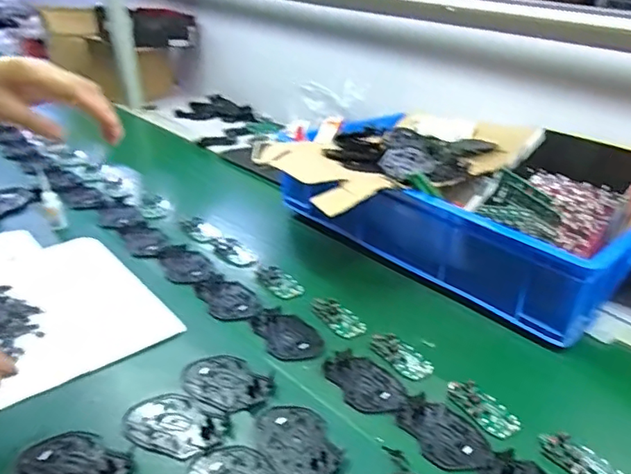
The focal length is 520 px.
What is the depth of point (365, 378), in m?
0.651
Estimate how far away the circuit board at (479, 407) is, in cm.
63.3
